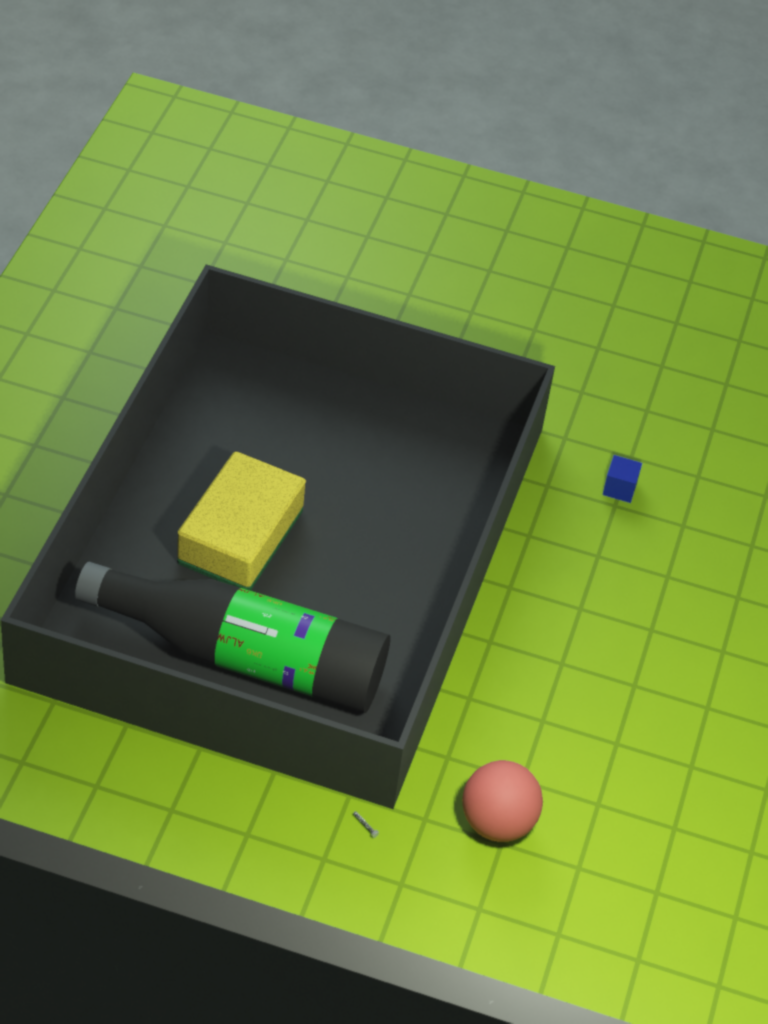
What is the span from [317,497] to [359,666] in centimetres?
21.6

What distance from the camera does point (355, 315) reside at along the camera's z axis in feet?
5.93

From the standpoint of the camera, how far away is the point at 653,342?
1.92 meters

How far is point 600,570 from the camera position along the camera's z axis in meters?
1.75

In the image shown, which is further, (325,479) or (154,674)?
(325,479)

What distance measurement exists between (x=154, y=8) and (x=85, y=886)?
8.861ft

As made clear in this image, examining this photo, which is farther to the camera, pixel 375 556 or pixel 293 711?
pixel 375 556

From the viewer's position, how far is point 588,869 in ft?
5.13

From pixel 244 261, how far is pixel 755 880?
0.72 m

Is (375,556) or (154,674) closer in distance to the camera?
(154,674)

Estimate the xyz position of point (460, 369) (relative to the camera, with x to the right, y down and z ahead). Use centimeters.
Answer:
(6.2, -11.6, 181.4)

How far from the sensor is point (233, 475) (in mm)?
1723

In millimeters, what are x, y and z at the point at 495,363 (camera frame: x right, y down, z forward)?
(90, -120, 1796)

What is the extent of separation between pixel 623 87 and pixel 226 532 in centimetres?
207.1

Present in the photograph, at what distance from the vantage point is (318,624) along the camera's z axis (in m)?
1.61

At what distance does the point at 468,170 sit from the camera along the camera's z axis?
80.63 inches

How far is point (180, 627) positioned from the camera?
161.4cm

